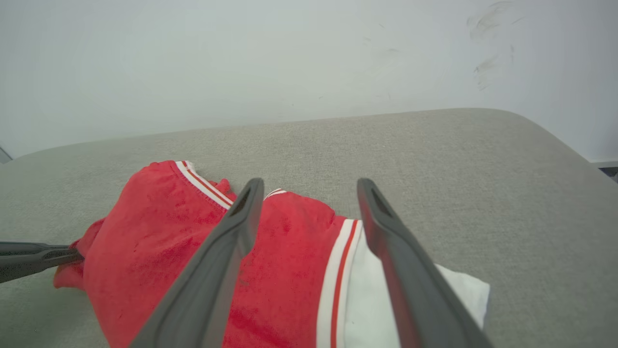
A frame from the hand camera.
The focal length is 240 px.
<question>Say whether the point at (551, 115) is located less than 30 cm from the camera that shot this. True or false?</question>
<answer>false</answer>
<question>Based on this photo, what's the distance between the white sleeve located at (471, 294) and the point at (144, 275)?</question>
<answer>about 24.4 cm</answer>
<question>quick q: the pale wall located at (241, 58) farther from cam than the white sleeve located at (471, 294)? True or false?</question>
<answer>true</answer>
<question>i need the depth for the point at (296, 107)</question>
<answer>about 58.4 cm</answer>
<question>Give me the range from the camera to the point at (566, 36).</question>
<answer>about 44.5 cm</answer>
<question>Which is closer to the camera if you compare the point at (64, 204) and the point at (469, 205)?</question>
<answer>the point at (469, 205)</answer>
